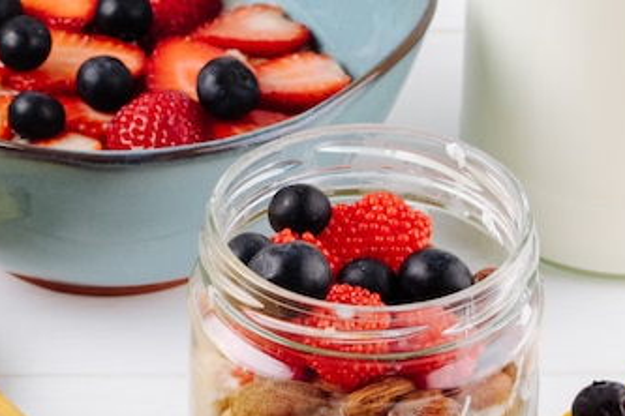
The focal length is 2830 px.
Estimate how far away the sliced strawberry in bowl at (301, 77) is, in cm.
80.1
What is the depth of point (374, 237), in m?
0.659
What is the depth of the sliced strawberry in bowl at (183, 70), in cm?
80.3
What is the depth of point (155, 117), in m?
0.765
